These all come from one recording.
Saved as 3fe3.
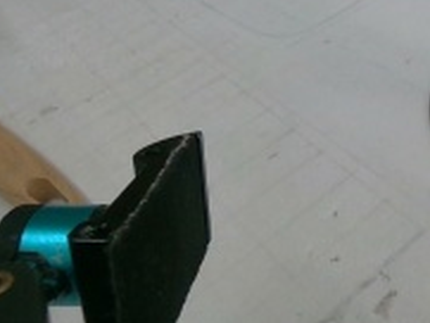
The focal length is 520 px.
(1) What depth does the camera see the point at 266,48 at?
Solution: 28.0 cm.
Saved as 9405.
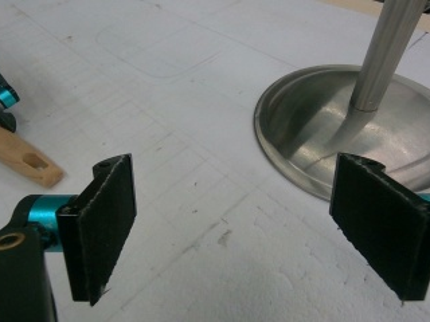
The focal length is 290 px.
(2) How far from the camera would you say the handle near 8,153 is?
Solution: It's about 19.5 cm away.
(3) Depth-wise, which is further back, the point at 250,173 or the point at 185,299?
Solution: The point at 250,173 is further.
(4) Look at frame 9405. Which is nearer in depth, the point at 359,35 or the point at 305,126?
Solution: The point at 305,126 is nearer the lens.
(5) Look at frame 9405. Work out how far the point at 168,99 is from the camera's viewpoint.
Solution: Maybe 24.8 cm.
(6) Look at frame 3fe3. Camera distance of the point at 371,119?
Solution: About 22.5 cm.
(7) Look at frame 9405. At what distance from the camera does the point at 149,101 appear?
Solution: It's 24.8 cm away.
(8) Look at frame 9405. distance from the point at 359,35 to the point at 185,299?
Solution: That's roughly 29.2 cm.
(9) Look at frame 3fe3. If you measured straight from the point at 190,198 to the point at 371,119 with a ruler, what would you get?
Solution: Just about 14.9 cm.
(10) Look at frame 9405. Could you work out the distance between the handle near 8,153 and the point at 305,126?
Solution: Straight line: 20.9 cm.
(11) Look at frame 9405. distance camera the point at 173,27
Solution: The camera is 33.1 cm from the point at 173,27.
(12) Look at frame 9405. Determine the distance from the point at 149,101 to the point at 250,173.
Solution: Just about 11.3 cm.
